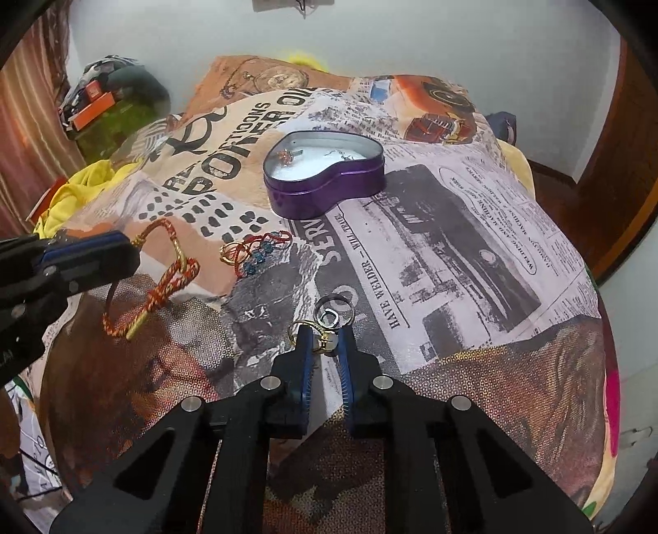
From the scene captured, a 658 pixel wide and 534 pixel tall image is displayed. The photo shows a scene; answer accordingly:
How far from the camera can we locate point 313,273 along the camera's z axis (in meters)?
0.150

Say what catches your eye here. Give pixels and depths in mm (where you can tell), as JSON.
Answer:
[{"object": "small ring", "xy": [326, 338]}, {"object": "bracelet", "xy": [164, 279]}, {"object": "bedspread", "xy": [452, 246], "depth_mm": 153}]

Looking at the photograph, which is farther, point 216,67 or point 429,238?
point 216,67

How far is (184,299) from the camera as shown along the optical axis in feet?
0.464

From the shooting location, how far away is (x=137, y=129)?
1.103 metres

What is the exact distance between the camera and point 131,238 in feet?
0.487

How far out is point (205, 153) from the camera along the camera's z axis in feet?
0.842

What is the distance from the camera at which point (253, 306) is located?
141 millimetres

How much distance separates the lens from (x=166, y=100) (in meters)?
1.171

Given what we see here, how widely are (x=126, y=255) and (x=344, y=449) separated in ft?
0.431

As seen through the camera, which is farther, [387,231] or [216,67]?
[216,67]

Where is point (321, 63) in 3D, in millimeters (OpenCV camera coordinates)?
(6, -1094, 1004)

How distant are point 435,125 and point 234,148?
0.288 metres

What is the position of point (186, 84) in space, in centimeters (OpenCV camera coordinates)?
(-83.6, -116.2, 109.7)

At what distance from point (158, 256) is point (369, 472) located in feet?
0.572

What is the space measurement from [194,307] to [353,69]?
1.420 meters

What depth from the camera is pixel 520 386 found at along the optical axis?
0.090 meters

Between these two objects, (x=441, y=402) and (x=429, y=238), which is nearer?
(x=441, y=402)
